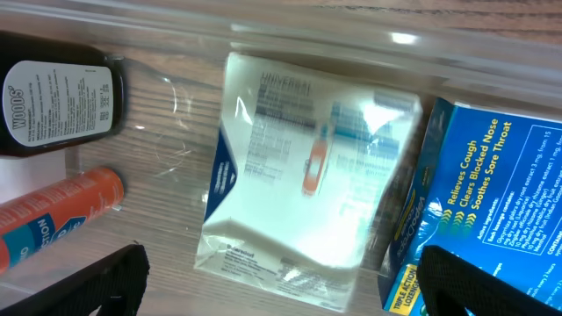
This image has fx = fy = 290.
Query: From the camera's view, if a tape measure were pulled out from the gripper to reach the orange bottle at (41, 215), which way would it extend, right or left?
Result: Left.
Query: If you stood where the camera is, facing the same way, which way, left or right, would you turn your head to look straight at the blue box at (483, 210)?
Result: Right.
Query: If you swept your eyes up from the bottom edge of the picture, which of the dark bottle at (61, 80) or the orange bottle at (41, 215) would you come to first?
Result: The orange bottle.
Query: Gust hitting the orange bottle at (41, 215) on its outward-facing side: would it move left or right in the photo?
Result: Right.
